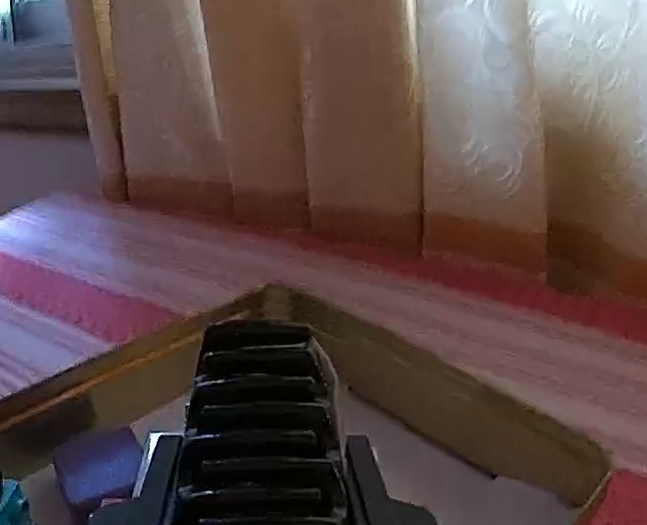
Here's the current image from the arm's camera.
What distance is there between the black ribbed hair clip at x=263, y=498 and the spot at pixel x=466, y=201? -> About 35.9 centimetres, straight-line.
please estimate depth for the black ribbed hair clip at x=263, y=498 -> I'd estimate 8.9 centimetres.
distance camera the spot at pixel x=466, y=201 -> Roughly 42.2 centimetres.
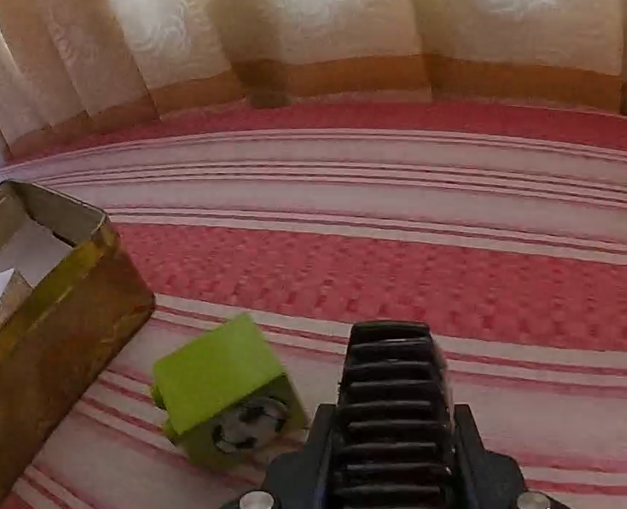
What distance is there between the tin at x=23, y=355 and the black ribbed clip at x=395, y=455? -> About 14.7 centimetres, straight-line.
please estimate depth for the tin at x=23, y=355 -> I'd estimate 14.6 centimetres.
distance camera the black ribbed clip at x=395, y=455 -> Roughly 8.5 centimetres.
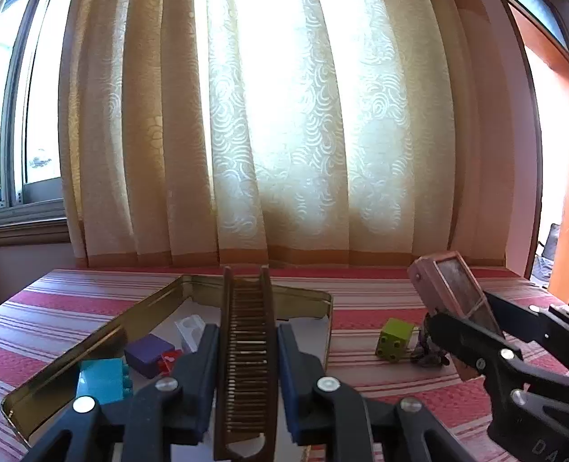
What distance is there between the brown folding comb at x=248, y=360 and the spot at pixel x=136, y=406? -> About 5.0 centimetres, straight-line.
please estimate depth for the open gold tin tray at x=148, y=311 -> I'd estimate 26.6 centimetres.
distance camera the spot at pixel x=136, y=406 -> Roughly 5.6 centimetres.
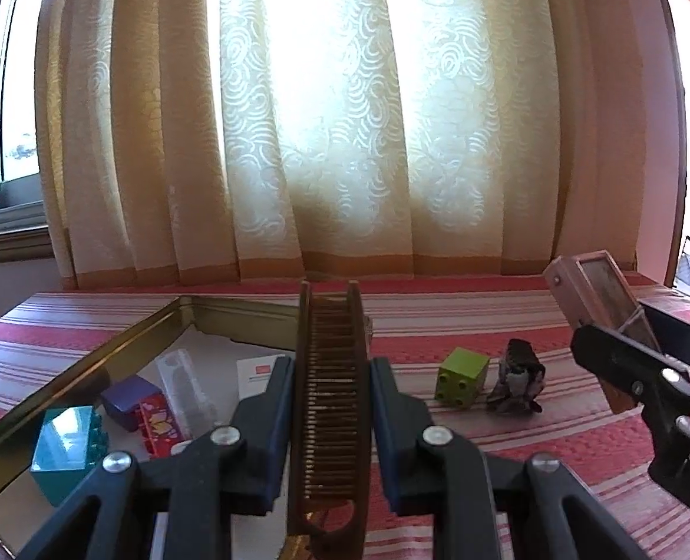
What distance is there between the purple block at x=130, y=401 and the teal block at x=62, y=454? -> About 7.6 centimetres, straight-line.
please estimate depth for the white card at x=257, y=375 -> I'd estimate 25.1 centimetres.
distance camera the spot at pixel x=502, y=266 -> Roughly 55.5 centimetres.
